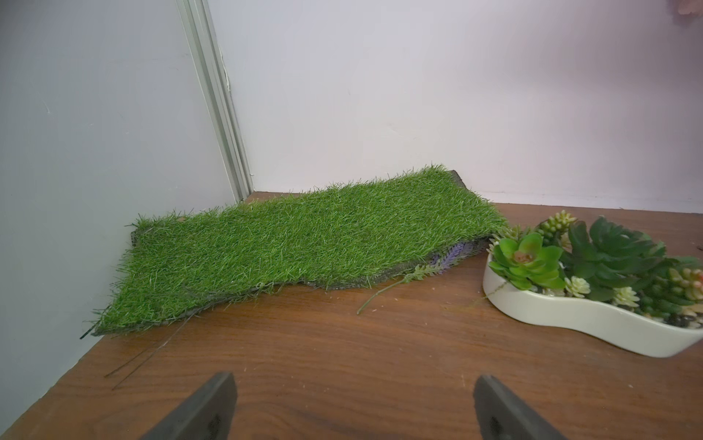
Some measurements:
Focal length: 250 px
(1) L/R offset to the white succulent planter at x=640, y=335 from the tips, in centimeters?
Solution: Measured left/right from the fingertips, the white succulent planter at x=640, y=335 sits 24.3 cm to the right.
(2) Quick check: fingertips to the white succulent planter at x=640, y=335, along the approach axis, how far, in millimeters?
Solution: Only counting the approach direction, the white succulent planter at x=640, y=335 is forward of the fingertip plane by 87 mm.
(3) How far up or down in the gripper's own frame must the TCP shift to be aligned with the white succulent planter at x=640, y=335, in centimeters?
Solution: The up/down offset of the white succulent planter at x=640, y=335 from the tool axis, in gripper coordinates, is 7.2 cm down.
